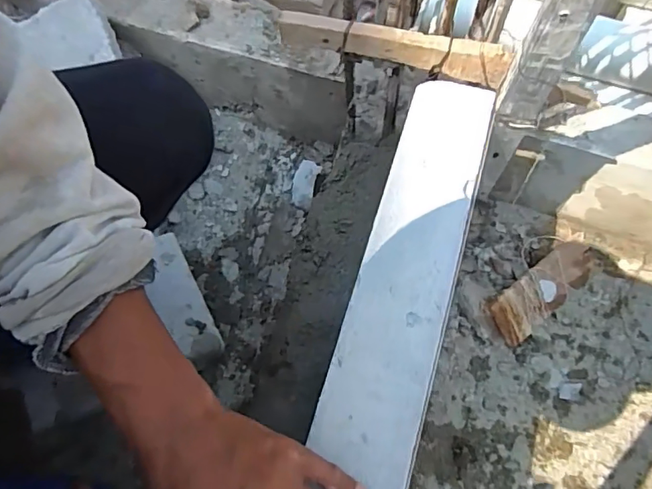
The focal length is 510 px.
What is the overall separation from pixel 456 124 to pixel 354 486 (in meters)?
0.317

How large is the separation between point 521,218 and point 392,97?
13.44 inches

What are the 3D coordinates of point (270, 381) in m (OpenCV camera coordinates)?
(-0.056, 0.139, 0.514)

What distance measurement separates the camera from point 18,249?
285 millimetres

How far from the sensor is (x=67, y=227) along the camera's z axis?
28.7cm

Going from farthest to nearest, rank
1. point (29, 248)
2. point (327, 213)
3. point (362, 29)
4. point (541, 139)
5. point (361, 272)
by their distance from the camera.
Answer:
1. point (541, 139)
2. point (327, 213)
3. point (362, 29)
4. point (361, 272)
5. point (29, 248)

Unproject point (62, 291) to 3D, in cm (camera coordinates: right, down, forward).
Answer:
(-14.6, 2.6, 28.0)

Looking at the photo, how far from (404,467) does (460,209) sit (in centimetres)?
21.1

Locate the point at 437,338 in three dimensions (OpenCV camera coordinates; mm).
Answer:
(86, 72, 389)

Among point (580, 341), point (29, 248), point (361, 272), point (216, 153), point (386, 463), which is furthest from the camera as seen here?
point (216, 153)

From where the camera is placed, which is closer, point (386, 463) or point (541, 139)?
point (386, 463)

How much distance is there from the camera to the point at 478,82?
19.09 inches

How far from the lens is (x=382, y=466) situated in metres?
0.351

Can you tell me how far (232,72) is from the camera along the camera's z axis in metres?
0.770

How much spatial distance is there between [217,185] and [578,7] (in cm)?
64.2

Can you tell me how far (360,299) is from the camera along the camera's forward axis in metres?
0.400

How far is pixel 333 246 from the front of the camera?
0.563 meters

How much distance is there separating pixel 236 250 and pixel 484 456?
48.7 centimetres

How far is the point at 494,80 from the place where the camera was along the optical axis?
476 millimetres

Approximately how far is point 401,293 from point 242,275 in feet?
1.494

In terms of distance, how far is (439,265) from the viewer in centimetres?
41.2

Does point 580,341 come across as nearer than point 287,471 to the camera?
No

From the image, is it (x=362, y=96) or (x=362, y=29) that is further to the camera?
(x=362, y=96)
